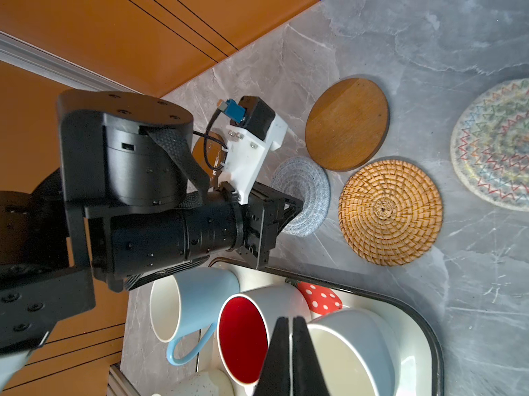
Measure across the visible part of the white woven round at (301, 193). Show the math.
True span ≈ 10.7 cm
Opposite edges: (292, 157), (312, 232)
Span in the image = sqrt((312 - 292)^2 + (232 - 157)^2) = 78 px
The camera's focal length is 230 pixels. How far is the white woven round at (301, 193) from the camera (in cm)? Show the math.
Distance = focal length * true span / span in the image = 230 * 10.7 / 78 = 31.6 cm
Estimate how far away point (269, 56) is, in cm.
40.0
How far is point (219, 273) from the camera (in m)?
0.351
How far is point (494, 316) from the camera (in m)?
0.191
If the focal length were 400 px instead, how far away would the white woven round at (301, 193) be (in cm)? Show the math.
Distance = focal length * true span / span in the image = 400 * 10.7 / 78 = 54.9 cm
